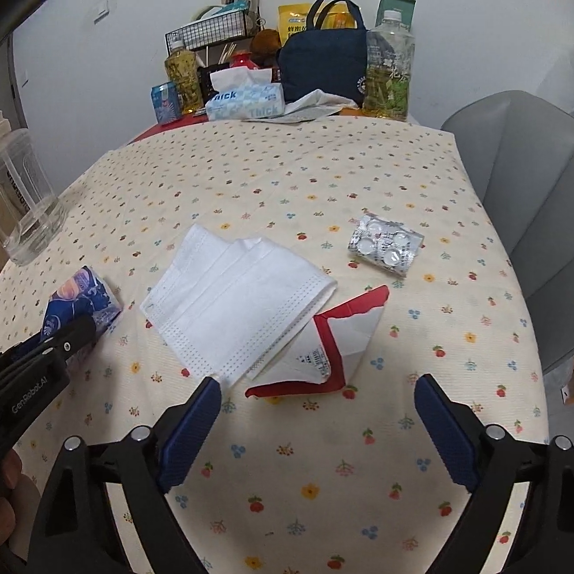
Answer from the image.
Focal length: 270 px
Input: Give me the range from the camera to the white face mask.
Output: Approx. 15cm.
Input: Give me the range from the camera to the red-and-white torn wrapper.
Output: Approx. 14cm.
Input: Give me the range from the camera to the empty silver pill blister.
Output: Approx. 16cm.
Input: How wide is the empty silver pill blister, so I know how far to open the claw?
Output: Approx. 4cm.
